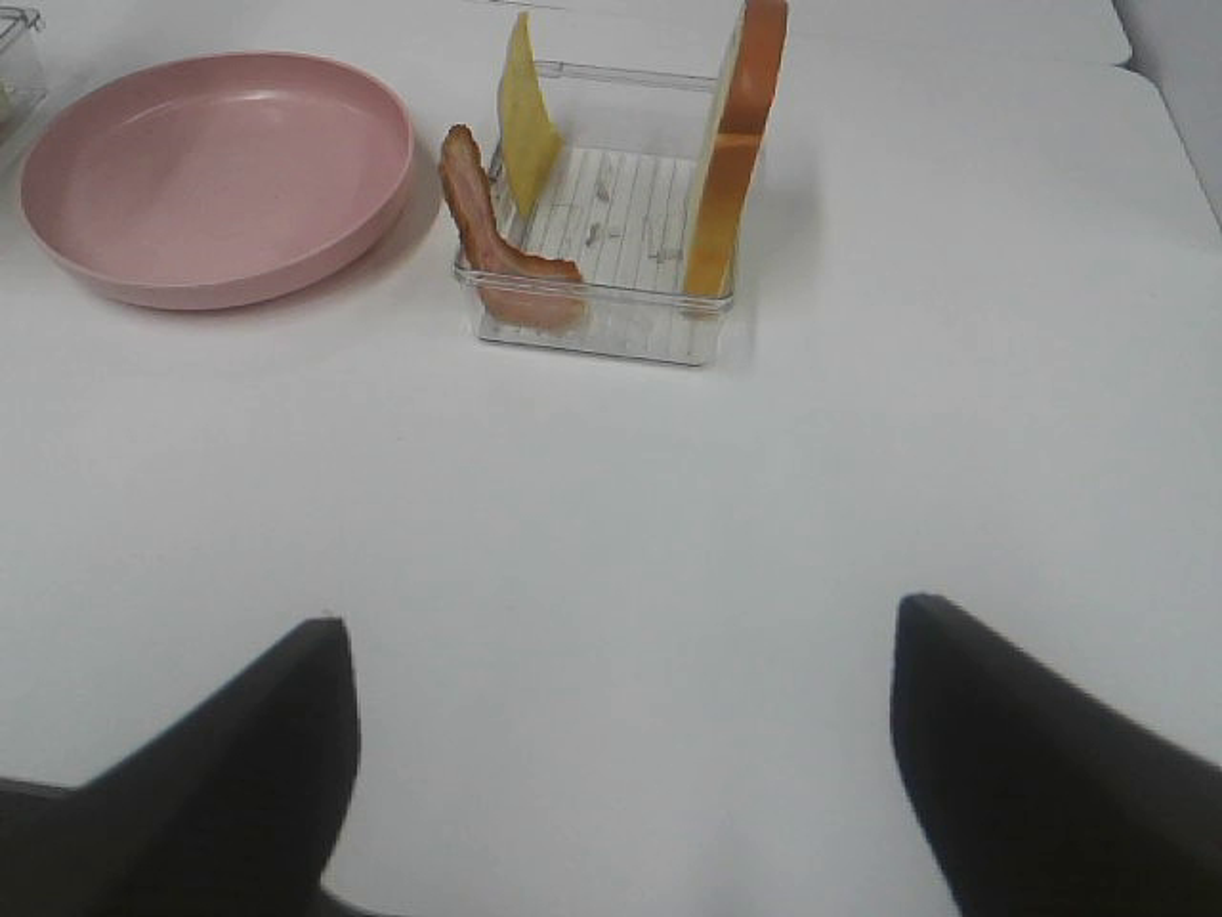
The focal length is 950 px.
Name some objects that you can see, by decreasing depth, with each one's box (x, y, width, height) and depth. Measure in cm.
1. pink plate: [21, 53, 391, 256], 53.7 cm
2. yellow cheese slice: [498, 11, 63, 205], 53.2 cm
3. brown bacon strip: [439, 124, 147, 207], 43.8 cm
4. bread slice: [684, 0, 105, 296], 40.3 cm

